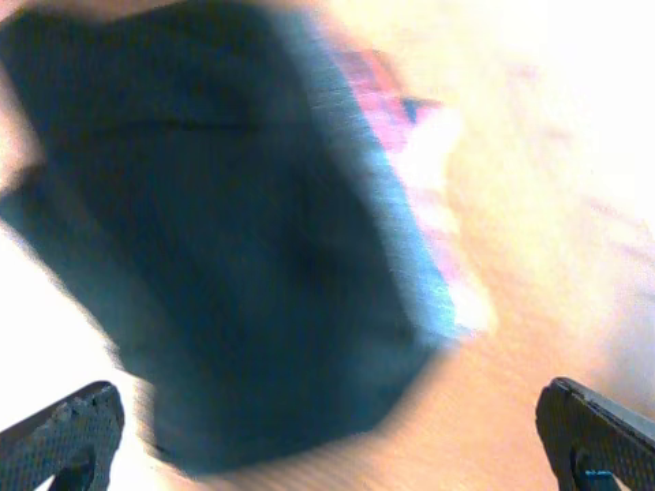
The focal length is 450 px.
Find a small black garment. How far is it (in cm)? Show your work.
Location: (212, 156)
Opposite edges: (67, 286), (371, 130)
Span in pixels = sqrt((371 - 67)**2 + (286 - 130)**2) = 342 px
Real span ~ 16.2 cm
Depth = focal length * real span / span in pixels = 450 * 16.2 / 342 = 21.3 cm
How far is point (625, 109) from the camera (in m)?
0.515
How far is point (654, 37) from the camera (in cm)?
43.6
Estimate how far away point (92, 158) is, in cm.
18.9
